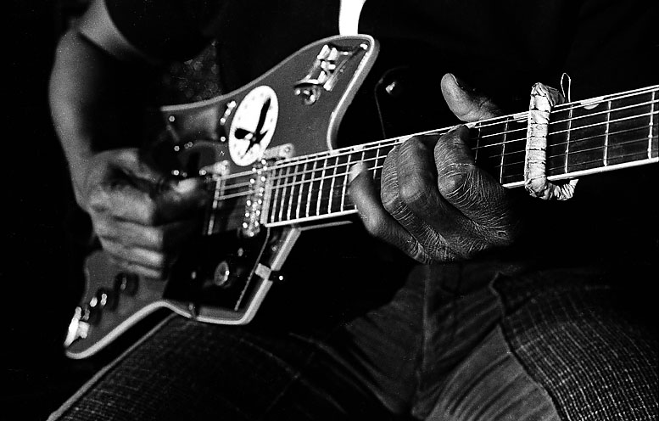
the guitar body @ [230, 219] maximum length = 46.0 centimetres
